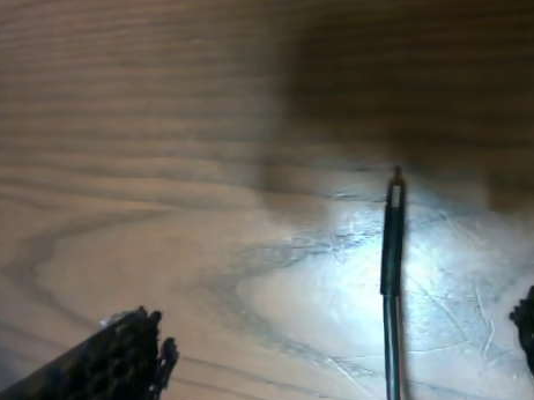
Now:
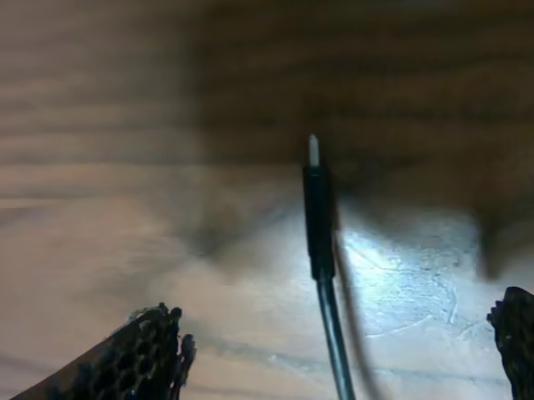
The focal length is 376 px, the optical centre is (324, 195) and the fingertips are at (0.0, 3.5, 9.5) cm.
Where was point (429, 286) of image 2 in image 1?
[470, 315]
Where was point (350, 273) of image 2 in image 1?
[406, 296]
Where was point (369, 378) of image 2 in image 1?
[408, 390]
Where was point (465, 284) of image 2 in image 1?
[500, 317]
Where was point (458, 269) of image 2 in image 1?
[495, 304]
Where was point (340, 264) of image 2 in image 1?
[399, 288]
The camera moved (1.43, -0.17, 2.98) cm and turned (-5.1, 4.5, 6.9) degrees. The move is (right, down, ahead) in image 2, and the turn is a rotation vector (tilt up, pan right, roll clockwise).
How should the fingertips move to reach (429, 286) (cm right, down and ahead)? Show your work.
Same point in image 1: (470, 315)
Lens distortion: small
Corrected for the turn = (470, 315) rotated by (5.1, -4.5, -6.9) degrees = (445, 261)
Shift in y = 261 - 286 = -25 px
Pixels from centre = 261 - 195 = 66 px
Depth = (focal length × move down - pixels from centre × move ahead) / shift = (376 × (-0.17) - 66 × 2.98) / (-25) = (-63.92 - 196.68) / (-25) = -260.6 / (-25) = 10.4 cm
Right of the camera = (x - centre x) × depth / focal length = (429 - 324) × 10.4 / 376 = 2.9 cm
Down from the camera = (y - centre y) × depth / focal length = (286 - 195) × 10.4 / 376 = 2.5 cm
Offset = (right, down, depth) - fingertips = (2.9, 2.5, 10.4) - (0.0, 3.5, 9.5) = (2.9, -1.0, 0.9) cm
Would the fingertips close on that exact spot? maybe
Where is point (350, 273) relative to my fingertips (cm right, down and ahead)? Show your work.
Same point in image 1: (406, 296)
Lens distortion: small
Corrected for the turn = (406, 296) rotated by (5.1, -4.5, -6.9) degrees = (383, 251)
Shift in x = 383 - 350 = 33 px
Pixels from centre = 383 - 324 = 59 px
Depth = (focal length × move right - pixels from centre × move ahead) / shift = (376 × 1.43 - 59 × 2.98) / 33 = (537.68 - 175.82) / 33 = 361.86 / 33 = 11.0 cm
Right of the camera = (x - centre x) × depth / focal length = (350 - 324) × 11.0 / 376 = 0.8 cm
Down from the camera = (y - centre y) × depth / focal length = (273 - 195) × 11.0 / 376 = 2.3 cm
Offset = (right, down, depth) - fingertips = (0.8, 2.3, 11.0) - (0.0, 3.5, 9.5) = (0.8, -1.2, 1.5) cm
Would the fingertips close on that exact spot? no
